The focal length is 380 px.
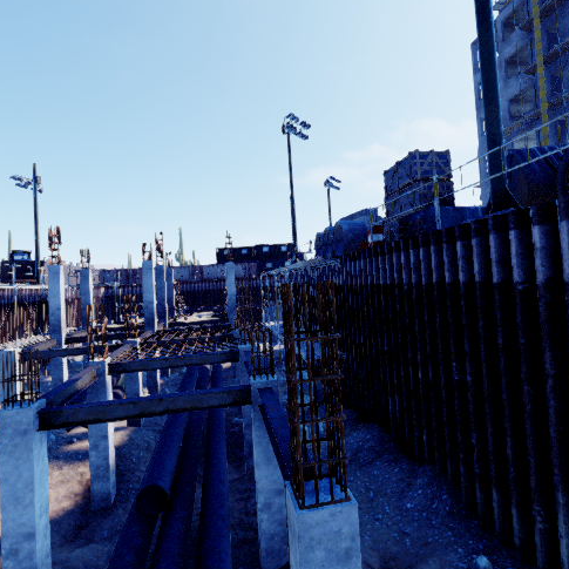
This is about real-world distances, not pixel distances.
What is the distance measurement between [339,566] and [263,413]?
14.3ft

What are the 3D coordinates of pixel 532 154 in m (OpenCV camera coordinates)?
(7.84, -4.13, 11.45)

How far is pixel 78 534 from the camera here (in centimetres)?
1194

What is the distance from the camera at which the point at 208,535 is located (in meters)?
7.90

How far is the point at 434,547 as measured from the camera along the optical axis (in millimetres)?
7740

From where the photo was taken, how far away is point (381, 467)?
10.9m

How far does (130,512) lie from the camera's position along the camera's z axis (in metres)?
9.06

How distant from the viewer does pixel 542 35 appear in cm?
3122

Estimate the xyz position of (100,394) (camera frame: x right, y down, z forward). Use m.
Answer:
(-6.03, 3.60, 12.72)

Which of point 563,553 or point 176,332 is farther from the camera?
point 176,332

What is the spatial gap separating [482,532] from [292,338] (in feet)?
23.5

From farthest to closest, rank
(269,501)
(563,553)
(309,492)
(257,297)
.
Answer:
(257,297) > (269,501) > (563,553) > (309,492)

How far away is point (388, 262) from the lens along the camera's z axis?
36.9ft

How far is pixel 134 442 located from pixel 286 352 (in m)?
14.5

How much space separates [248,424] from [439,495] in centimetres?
680

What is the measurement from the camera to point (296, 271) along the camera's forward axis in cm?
2405

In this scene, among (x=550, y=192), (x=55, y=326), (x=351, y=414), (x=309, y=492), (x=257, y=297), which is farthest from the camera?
(x=257, y=297)

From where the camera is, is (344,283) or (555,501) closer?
(555,501)

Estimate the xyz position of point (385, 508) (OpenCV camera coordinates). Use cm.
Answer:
(244, 537, 921)

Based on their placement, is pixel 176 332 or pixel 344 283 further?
pixel 176 332

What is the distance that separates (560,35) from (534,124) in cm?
697

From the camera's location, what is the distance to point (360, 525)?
28.8 feet

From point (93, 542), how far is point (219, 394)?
22.5ft
